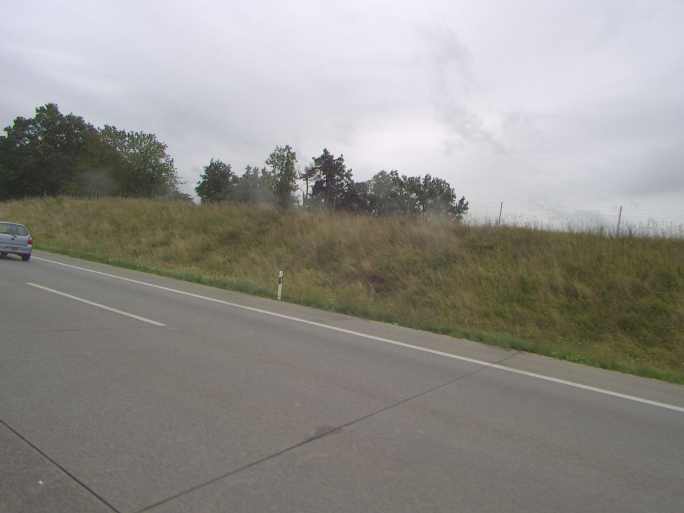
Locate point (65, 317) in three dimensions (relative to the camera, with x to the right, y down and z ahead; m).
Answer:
(-4.77, 1.03, 7.63)

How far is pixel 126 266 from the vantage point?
76.1 feet

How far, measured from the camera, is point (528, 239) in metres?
18.5

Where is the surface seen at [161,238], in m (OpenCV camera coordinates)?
(-12.60, -1.18, 30.71)

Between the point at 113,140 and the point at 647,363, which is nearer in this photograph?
the point at 647,363

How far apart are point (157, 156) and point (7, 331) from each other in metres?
65.4

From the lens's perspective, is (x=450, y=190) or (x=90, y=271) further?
(x=450, y=190)

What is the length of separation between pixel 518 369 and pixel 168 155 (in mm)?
66284

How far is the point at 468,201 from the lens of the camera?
7860 centimetres

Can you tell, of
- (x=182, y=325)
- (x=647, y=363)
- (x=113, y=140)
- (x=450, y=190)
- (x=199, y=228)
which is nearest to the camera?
(x=182, y=325)

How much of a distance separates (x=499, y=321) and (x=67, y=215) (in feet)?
138

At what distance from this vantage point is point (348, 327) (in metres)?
11.0

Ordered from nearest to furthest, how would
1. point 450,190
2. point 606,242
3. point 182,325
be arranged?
point 182,325, point 606,242, point 450,190

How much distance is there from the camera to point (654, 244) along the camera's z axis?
1604 centimetres

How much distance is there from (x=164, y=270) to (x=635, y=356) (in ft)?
66.3

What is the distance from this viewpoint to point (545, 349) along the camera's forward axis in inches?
437

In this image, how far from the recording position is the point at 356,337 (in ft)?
31.3

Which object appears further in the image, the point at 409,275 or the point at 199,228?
the point at 199,228

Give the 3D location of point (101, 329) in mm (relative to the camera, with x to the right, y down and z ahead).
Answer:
(-3859, 1133, 7045)

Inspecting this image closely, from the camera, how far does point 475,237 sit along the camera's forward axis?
763 inches

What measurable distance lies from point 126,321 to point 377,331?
578 cm

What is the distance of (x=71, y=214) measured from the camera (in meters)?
42.2

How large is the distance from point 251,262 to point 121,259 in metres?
11.0
